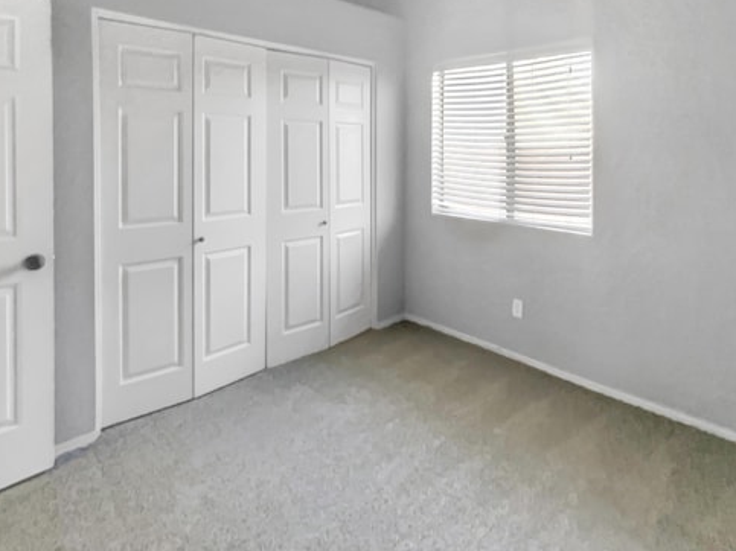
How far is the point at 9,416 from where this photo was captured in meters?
2.38

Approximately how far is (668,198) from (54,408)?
10.4ft

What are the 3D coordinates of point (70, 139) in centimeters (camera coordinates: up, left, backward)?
(62, 135, -257)

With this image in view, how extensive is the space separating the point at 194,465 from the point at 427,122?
2890 mm

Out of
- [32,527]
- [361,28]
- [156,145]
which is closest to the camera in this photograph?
[32,527]

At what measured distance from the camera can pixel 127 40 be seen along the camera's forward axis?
2742 millimetres

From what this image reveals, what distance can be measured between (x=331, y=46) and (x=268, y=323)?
190 centimetres

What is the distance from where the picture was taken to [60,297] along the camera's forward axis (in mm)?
2606

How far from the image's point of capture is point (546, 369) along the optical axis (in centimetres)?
355

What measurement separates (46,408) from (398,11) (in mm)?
3588

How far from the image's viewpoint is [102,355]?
9.28 ft

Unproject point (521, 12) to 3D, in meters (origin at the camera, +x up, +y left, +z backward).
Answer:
(1.67, -0.98, -3.41)

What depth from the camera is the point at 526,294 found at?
362 centimetres

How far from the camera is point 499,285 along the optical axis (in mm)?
3802

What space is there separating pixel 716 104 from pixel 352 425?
242 cm

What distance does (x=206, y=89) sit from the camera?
3.07 m

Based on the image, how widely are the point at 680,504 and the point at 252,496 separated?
1.75 metres

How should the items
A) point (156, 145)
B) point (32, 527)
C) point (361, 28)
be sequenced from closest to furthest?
point (32, 527)
point (156, 145)
point (361, 28)

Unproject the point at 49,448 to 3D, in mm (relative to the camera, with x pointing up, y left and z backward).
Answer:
(-756, 1390, -2497)

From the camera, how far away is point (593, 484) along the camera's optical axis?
2.33 metres

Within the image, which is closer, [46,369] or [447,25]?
[46,369]

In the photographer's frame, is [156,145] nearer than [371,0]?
Yes

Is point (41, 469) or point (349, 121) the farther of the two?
point (349, 121)
